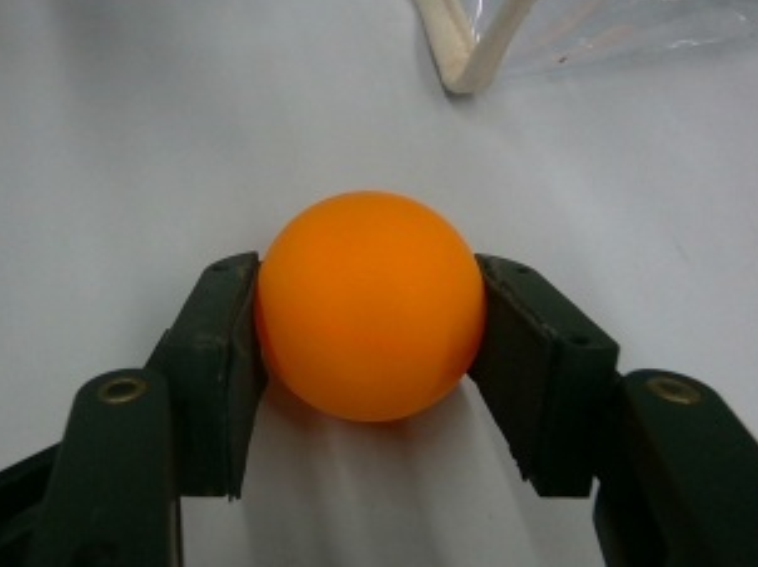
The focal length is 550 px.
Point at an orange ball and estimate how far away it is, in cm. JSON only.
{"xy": [370, 309], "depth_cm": 7.0}
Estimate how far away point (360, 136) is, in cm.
13.7
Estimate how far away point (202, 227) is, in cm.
12.3
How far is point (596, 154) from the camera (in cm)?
14.1
